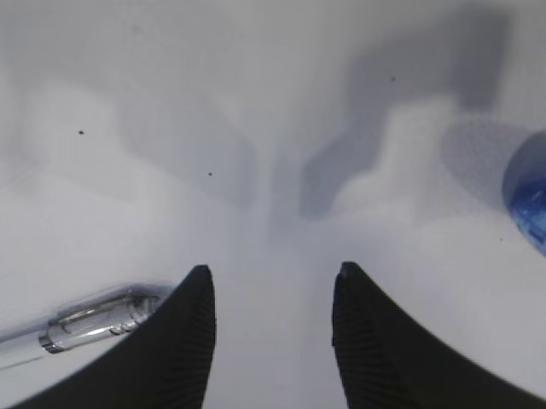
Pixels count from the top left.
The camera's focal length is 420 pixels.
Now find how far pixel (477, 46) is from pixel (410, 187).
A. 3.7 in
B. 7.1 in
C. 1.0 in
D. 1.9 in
D
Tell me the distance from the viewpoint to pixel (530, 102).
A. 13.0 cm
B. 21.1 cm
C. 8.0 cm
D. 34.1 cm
A
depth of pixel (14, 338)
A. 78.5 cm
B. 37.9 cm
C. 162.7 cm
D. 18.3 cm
D
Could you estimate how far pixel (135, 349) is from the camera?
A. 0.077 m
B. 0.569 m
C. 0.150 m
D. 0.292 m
A
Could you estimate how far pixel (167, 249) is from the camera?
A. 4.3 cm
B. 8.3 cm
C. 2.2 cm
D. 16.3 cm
D
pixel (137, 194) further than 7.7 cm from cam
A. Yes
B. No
A
